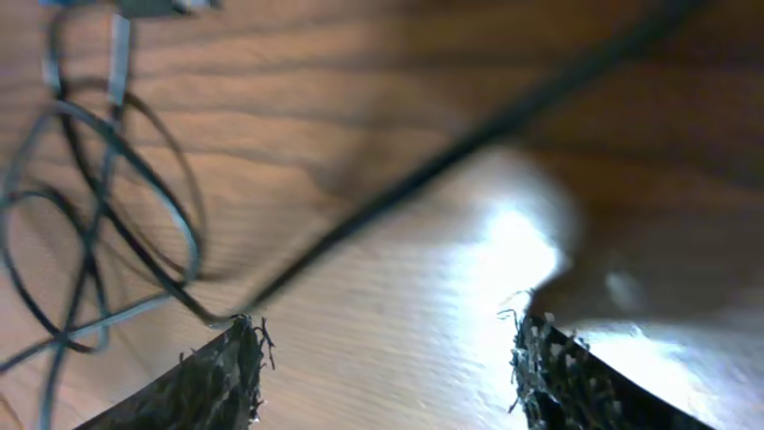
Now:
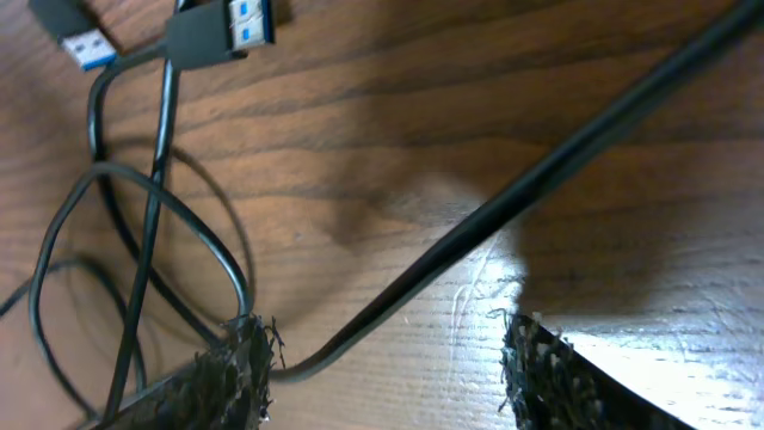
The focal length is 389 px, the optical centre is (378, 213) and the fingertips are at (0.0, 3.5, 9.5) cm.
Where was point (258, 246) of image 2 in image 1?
[212, 200]
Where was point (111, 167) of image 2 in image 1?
[69, 108]
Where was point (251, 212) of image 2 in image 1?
[205, 167]
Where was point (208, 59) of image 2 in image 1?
[152, 10]
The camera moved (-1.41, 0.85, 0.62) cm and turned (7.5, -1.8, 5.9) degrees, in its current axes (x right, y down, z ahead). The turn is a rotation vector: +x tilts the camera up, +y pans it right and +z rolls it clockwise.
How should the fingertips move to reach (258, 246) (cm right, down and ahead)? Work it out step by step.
Same point in image 1: (212, 200)
Lens distortion: small
Corrected for the turn = (212, 200) rotated by (-7.5, 1.8, -5.9) degrees = (227, 267)
Shift in x = 227 − 258 = -31 px
Pixels from centre = 227 − 378 = -151 px
Depth = (focal length × move right − pixels from centre × move ahead) ÷ shift = (389 × (-1.41) − (-151) × 0.62) ÷ (-31) = (-548.49 − (-93.62)) ÷ (-31) = -454.87 ÷ (-31) = 14.7 cm
Right of the camera = (x − centre x) × depth ÷ focal length = (258 − 378) × 14.7 ÷ 389 = -4.5 cm
Down from the camera = (y − centre y) × depth ÷ focal length = (246 − 213) × 14.7 ÷ 389 = 1.2 cm
Offset = (right, down, depth) − fingertips = (-4.5, 1.2, 14.7) − (0.0, 3.5, 9.5) = (-4.5, -2.3, 5.2) cm
Would closing now pinch that exact spot? no
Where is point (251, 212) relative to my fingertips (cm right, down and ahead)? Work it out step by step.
Same point in image 1: (205, 167)
Lens distortion: small
Corrected for the turn = (205, 167) rotated by (-7.5, 1.8, -5.9) degrees = (219, 235)
Shift in x = 219 − 251 = -32 px
Pixels from centre = 219 − 378 = -159 px
Depth = (focal length × move right − pixels from centre × move ahead) ÷ shift = (389 × (-1.41) − (-159) × 0.62) ÷ (-32) = (-548.49 − (-98.58)) ÷ (-32) = -449.91 ÷ (-32) = 14.1 cm
Right of the camera = (x − centre x) × depth ÷ focal length = (251 − 378) × 14.1 ÷ 389 = -4.6 cm
Down from the camera = (y − centre y) × depth ÷ focal length = (212 − 213) × 14.1 ÷ 389 = 0.0 cm
Offset = (right, down, depth) − fingertips = (-4.6, 0.0, 14.1) − (0.0, 3.5, 9.5) = (-4.6, -3.5, 4.6) cm
Would closing now pinch that exact spot? no
